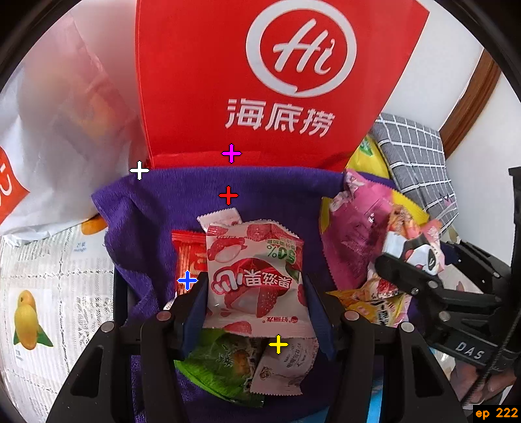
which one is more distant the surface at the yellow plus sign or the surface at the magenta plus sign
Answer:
the surface at the magenta plus sign
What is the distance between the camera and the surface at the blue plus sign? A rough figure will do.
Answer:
130 millimetres
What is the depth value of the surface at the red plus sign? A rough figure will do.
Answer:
188 millimetres
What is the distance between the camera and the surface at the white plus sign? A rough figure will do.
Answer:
179 millimetres
